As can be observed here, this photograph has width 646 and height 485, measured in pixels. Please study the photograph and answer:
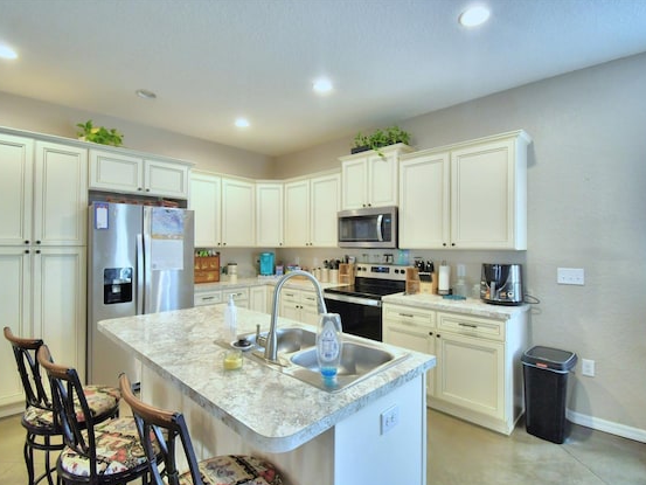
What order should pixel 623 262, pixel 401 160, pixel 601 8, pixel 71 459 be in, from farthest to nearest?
1. pixel 401 160
2. pixel 623 262
3. pixel 601 8
4. pixel 71 459

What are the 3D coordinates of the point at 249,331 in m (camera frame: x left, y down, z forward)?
(0.42, 0.51, 1.95)

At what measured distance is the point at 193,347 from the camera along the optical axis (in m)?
1.65

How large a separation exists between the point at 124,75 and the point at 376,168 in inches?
94.1

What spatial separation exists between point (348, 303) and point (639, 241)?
2295 millimetres

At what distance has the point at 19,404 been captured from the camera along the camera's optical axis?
2.79m

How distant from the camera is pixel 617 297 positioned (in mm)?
2479

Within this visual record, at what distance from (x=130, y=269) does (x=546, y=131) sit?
3794 millimetres

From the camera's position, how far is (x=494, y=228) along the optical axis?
2791mm

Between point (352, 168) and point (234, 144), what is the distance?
185 centimetres

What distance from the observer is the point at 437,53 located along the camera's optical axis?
7.89ft

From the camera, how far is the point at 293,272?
4.88ft

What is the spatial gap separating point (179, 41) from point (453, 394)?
3.29m

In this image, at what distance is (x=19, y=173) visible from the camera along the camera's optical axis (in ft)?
8.98

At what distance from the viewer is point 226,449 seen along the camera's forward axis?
1.50m

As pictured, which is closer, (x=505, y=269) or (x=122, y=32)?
(x=122, y=32)

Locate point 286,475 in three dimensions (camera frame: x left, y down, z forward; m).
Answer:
(0.13, 0.84, 1.22)

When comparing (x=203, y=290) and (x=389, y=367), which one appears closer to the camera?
(x=389, y=367)

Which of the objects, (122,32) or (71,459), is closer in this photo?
(71,459)

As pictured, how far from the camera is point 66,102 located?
10.6 feet

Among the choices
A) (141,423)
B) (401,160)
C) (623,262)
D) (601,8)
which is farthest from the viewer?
(401,160)

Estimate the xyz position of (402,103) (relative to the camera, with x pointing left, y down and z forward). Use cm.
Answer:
(-76, -133, 327)

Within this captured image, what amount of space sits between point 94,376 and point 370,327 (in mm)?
2496
